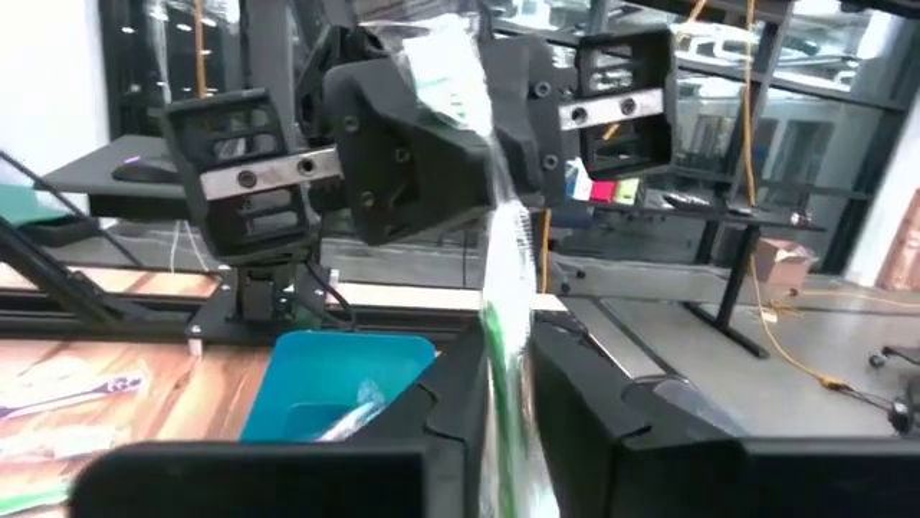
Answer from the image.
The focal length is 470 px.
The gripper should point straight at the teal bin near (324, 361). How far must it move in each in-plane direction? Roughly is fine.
13 cm left, 16 cm down

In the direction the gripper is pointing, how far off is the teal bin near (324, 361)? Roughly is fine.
24 cm

